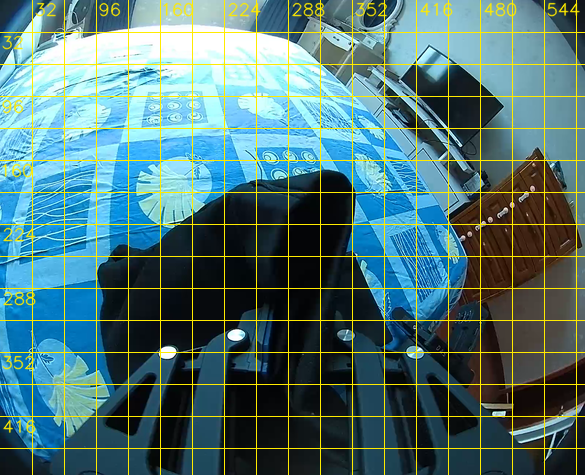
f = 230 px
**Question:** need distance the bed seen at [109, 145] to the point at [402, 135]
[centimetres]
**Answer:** Just about 188.7 cm.

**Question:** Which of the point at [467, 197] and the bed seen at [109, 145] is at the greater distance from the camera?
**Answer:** The point at [467, 197], by depth.

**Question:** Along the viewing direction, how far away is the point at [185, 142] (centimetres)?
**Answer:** Around 35.8 cm.

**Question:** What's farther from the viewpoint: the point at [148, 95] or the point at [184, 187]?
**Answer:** Probably the point at [148, 95].

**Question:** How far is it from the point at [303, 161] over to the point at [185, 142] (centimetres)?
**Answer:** My estimate is 24.4 cm.

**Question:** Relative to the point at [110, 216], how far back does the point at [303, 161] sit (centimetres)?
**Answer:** Something like 22.1 cm.

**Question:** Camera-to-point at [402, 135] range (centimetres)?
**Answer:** It's about 154.7 cm away.

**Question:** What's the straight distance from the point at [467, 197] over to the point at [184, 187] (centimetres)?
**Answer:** About 183.2 cm, straight-line.

